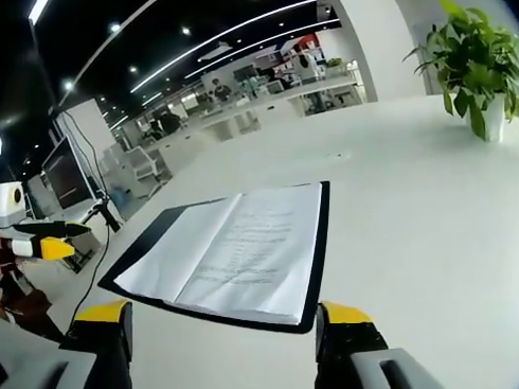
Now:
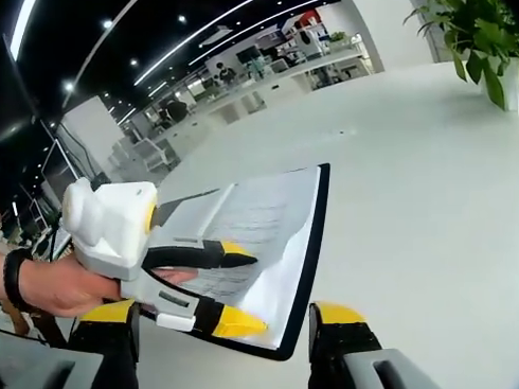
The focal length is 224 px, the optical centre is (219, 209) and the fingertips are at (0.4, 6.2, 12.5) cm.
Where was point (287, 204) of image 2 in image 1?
[294, 212]
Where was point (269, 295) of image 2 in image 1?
[281, 290]
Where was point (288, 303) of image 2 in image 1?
[299, 299]
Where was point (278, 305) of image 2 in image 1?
[288, 300]
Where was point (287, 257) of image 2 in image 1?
[297, 257]
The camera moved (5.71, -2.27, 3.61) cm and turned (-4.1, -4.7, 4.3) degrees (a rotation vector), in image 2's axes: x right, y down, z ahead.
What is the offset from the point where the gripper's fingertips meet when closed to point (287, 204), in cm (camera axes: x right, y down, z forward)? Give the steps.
In image 1: (294, 212)
Lens distortion: small
Without the rotation = (294, 212) rotated by (4.1, 4.7, -4.3) degrees = (315, 189)
Disparity in x = 315 - 287 = 28 px
Pixels from centre = 315 - 219 = 96 px
Depth = (focal length * move right - pixels from centre * move ahead) / disparity = (224 * 5.71 - 96 * 3.61) / 28 = (1279.04 - 346.56) / 28 = 932.48 / 28 = 33.3 cm
Right of the camera ≈ 10.5 cm
Down from the camera ≈ -0.9 cm
From the fingertips = (right, down, depth) - fingertips = (10.5, -0.9, 33.3) - (0.4, 6.2, 12.5) = (10.1, -7.1, 20.8) cm
Would the fingertips close on that exact spot? no
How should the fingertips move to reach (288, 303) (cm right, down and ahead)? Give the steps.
In image 1: (299, 299)
Lens distortion: too large to triangulate
Depth ≈ 19.6 cm
Right of the camera ≈ 6.7 cm
Down from the camera ≈ 9.1 cm
From the fingertips = (right, down, depth) - fingertips = (6.7, 9.1, 19.6) - (0.4, 6.2, 12.5) = (6.3, 2.9, 7.1) cm
Would the fingertips close on that exact spot? no
